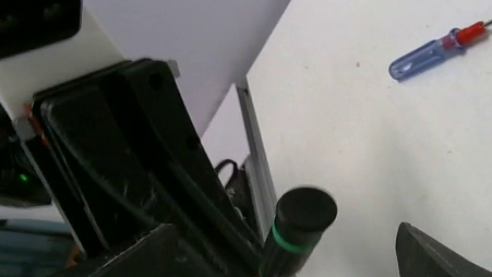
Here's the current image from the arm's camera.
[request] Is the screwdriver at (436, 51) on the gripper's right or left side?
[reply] Right
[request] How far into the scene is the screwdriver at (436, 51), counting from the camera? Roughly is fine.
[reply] 38 centimeters
